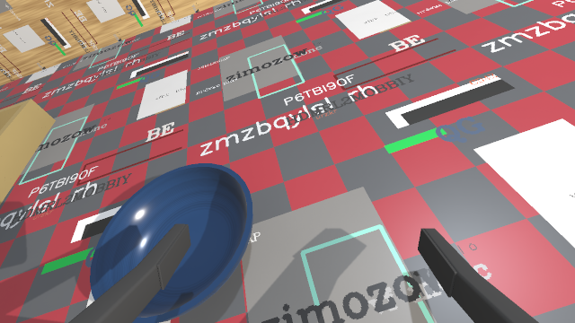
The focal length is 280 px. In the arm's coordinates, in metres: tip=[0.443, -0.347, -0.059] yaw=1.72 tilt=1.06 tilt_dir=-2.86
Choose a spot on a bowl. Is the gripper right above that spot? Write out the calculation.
Bowl: at (209, 229)
Going straight down, the gripper lands at: (316, 265)
Error right in the picture ≈ -0.063 m
Error up in the picture ≈ 0.025 m
Picture right, in the arm's axes = (cos(yaw), sin(yaw)) = (cos(1.72), sin(1.72)) = (-0.149, 0.989)
Picture up, in the arm's axes = (-sin(yaw), cos(yaw)) = (-0.989, -0.149)
Move = error right * picture right + error up * picture up = -0.063 * (-0.149, 0.989) + 0.025 * (-0.989, -0.149) = (-0.015, -0.066) m
Goal = tip + move = (0.443, -0.347) + (-0.015, -0.066) = (0.428, -0.413) m
Length of the move = sqrt((-0.015)^2 + (-0.066)^2) = 0.068 m
Lined up (within 0.02 m)? 0.068 >= 0.02, so no
